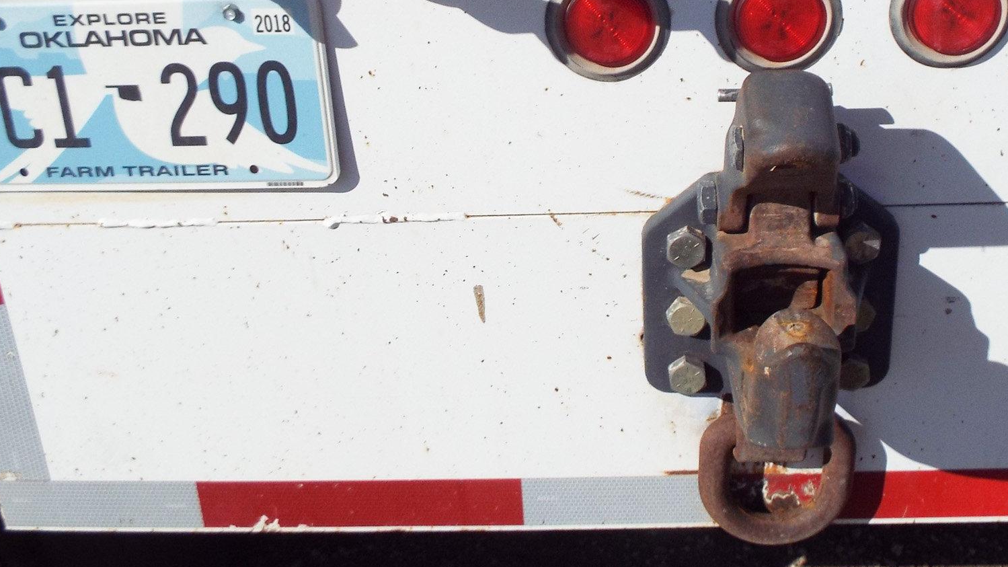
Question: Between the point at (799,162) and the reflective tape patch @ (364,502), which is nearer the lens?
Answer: The point at (799,162) is nearer.

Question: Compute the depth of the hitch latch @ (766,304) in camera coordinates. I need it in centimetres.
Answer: Estimated at 91.4 cm.

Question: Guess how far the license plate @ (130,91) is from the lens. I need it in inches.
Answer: 35.9 in.

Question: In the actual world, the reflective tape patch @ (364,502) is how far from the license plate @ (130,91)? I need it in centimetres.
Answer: approx 38.7 cm

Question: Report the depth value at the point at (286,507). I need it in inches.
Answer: 40.6 in.

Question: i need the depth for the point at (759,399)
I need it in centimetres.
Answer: 86.1 cm.

